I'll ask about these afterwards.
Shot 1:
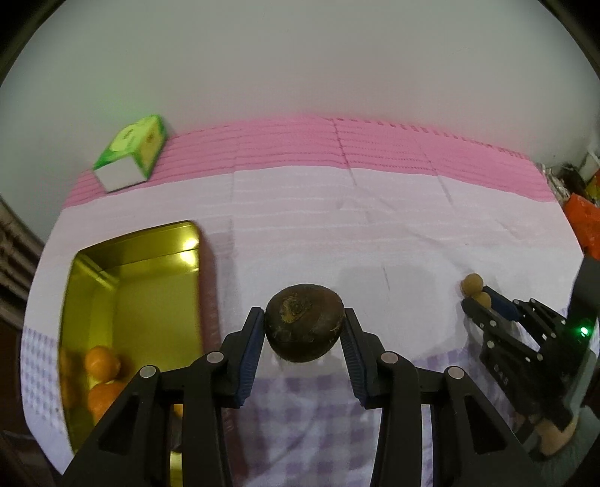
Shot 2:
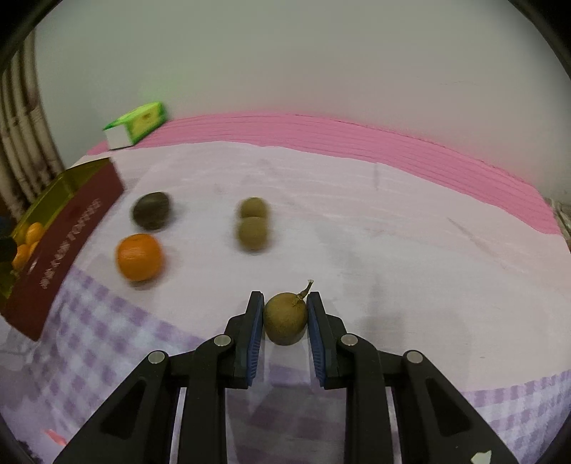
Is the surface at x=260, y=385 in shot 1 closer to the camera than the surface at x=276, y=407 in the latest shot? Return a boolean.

False

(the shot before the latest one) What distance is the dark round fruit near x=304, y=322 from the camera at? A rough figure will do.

10 cm

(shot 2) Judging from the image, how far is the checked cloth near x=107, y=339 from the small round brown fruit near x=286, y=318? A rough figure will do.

13 cm

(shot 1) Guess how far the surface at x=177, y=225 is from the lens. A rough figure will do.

19 cm

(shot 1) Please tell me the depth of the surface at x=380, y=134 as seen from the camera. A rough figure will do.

34 cm

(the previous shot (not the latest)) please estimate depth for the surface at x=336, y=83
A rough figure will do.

31 cm

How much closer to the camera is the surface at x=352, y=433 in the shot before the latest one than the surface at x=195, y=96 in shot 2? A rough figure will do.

23 cm

